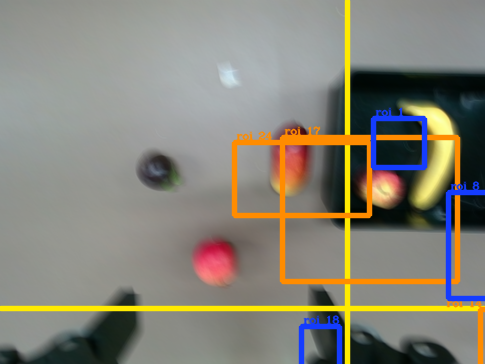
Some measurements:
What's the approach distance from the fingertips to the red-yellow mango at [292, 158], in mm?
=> 331
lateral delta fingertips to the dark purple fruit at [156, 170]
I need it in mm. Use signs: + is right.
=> -139
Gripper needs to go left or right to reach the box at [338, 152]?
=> right
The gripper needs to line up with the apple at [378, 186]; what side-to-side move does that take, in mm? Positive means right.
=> 230
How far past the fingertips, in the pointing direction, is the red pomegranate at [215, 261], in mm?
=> 338
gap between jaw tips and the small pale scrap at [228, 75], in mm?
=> 431
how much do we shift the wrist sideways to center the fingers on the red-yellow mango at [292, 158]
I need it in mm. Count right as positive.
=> 88
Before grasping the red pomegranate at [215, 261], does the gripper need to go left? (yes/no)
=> Yes
